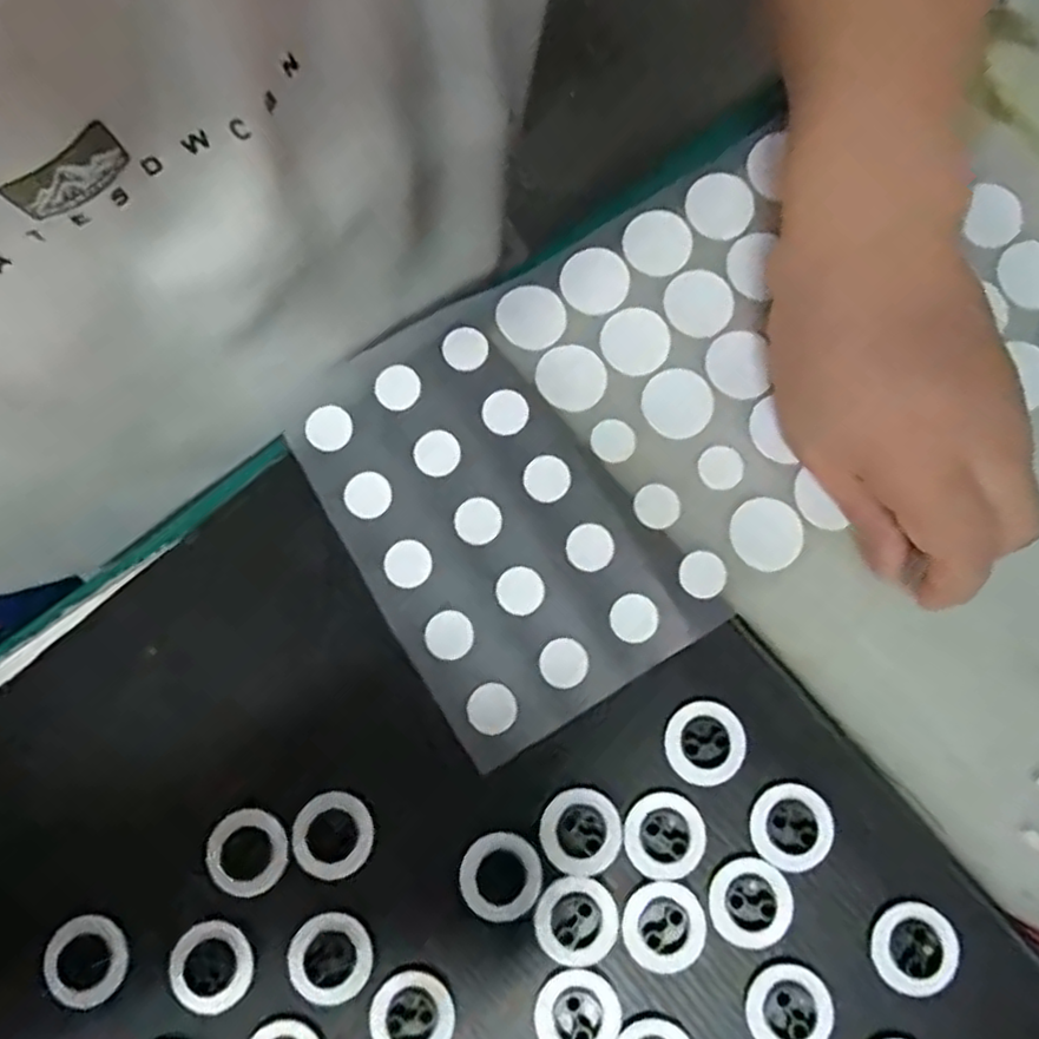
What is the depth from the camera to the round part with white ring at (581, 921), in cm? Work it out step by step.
Edge pixels: (573, 876), (573, 967)
Real span across the line of sight ≈ 3.1 cm
Apparent span = 967 − 876 = 91 px
Focal length ≈ 740 px
Depth = focal length × real span / apparent span = 740 × 3.1 / 91 = 25.2 cm
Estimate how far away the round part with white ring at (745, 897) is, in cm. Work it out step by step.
Edge pixels: (750, 856), (750, 950)
Real span across the line of sight ≈ 3.2 cm
Apparent span = 950 − 856 = 94 px
Depth = focal length × real span / apparent span = 740 × 3.2 / 94 = 25.2 cm
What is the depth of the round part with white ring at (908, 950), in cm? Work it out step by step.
Edge pixels: (915, 900), (915, 998)
Real span across the line of sight ≈ 3.3 cm
Apparent span = 998 − 900 = 98 px
Depth = focal length × real span / apparent span = 740 × 3.3 / 98 = 24.9 cm
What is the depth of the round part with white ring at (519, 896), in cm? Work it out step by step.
Edge pixels: (501, 831), (500, 923)
Real span across the line of sight ≈ 3.2 cm
Apparent span = √((501 − 500)² + (923 − 831)²) = 92 px
Depth = focal length × real span / apparent span = 740 × 3.2 / 92 = 25.7 cm
